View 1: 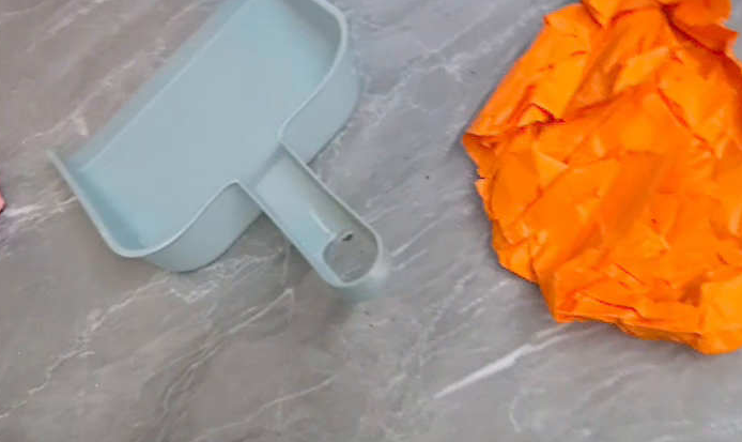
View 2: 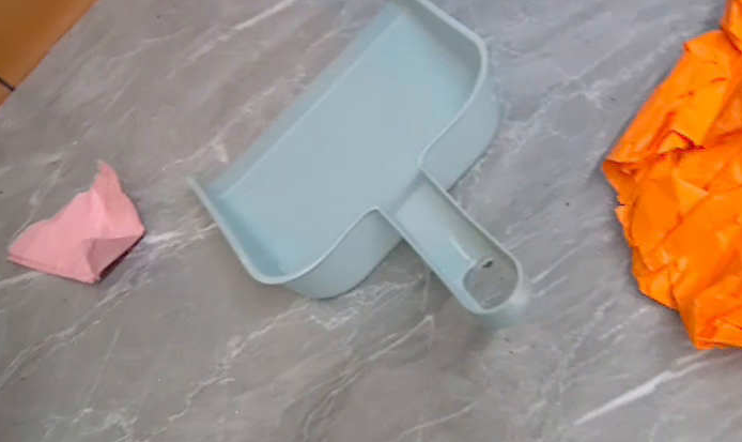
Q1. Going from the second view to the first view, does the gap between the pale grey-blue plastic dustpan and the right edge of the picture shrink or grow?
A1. Grow.

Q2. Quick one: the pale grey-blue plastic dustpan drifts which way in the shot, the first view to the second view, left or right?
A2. Right.

